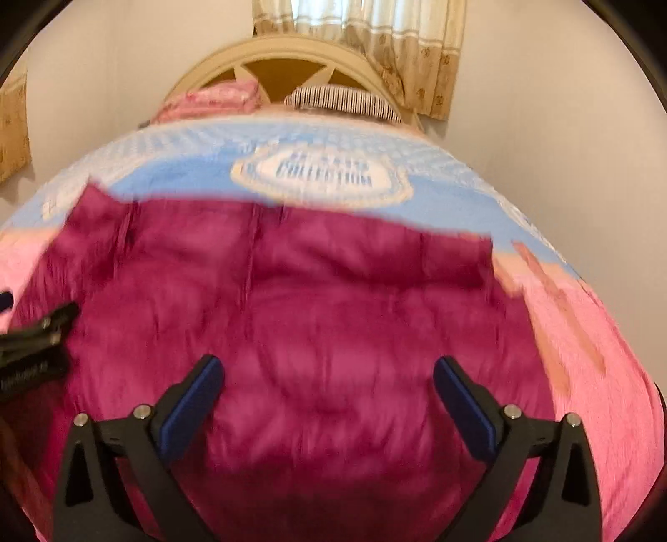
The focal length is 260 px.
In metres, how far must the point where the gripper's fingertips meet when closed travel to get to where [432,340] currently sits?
0.064

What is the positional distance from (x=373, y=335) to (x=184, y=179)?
414 millimetres

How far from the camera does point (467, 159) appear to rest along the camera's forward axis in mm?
1604

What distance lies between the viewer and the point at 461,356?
13.3cm

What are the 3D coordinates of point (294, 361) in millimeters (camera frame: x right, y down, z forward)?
(-15, 36, 116)

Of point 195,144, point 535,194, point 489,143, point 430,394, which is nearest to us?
point 430,394

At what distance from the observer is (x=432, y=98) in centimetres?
128.2

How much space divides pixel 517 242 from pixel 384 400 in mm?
436

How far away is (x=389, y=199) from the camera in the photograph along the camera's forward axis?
1.288 ft

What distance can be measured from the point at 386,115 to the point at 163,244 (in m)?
1.388

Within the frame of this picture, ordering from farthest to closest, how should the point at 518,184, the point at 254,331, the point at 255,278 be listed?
the point at 518,184 → the point at 255,278 → the point at 254,331

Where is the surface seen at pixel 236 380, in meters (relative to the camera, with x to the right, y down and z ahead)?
(-0.041, 0.044, 0.107)

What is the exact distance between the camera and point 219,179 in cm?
37.9

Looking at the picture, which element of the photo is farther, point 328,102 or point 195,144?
point 328,102

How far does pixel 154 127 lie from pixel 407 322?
4.576 feet

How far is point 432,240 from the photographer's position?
18.4 cm

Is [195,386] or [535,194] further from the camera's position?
[535,194]

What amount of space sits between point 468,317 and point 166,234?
24.4cm

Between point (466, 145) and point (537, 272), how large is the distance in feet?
5.838

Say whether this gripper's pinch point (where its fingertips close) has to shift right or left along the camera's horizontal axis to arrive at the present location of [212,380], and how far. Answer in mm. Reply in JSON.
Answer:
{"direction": "left", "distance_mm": 47}

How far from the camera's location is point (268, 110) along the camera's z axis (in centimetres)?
112.1

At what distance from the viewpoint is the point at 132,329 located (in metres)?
0.116

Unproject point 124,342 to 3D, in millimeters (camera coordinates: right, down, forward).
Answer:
(-112, 32, 108)

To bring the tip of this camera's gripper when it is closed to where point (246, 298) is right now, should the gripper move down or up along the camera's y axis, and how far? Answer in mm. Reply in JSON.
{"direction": "up", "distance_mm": 28}

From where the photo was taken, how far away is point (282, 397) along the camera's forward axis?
10.5cm

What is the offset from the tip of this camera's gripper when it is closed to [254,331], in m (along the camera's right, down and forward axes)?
(-0.039, -0.012, 0.002)

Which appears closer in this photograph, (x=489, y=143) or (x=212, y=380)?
(x=212, y=380)
